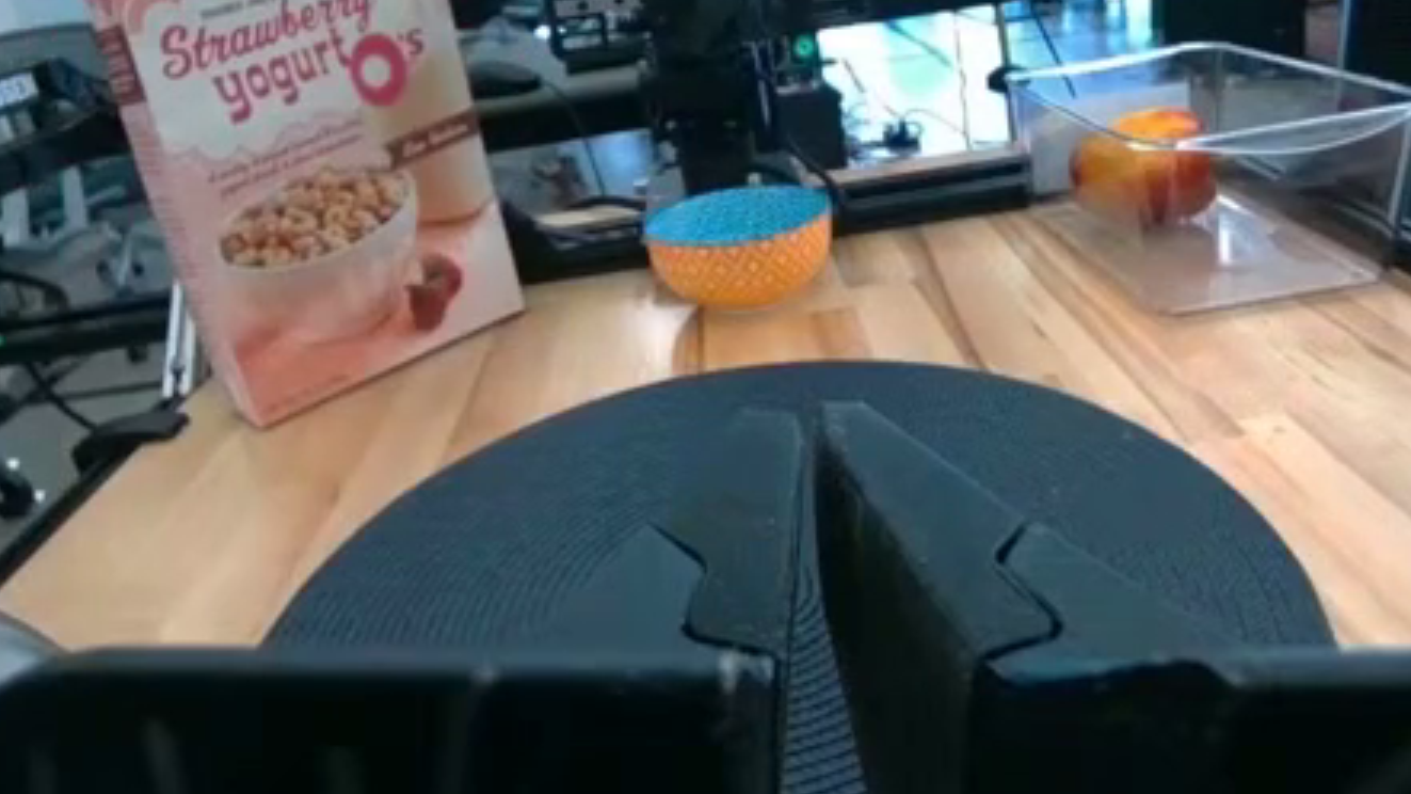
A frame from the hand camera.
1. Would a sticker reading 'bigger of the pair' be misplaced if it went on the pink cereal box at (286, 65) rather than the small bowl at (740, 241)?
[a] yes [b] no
b
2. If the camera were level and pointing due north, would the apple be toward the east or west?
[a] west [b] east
b
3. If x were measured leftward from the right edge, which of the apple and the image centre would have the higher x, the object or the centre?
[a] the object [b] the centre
b
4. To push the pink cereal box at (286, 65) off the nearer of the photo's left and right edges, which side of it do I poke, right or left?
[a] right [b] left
a
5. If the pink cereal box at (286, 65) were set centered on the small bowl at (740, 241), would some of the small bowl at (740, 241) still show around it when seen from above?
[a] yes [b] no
b
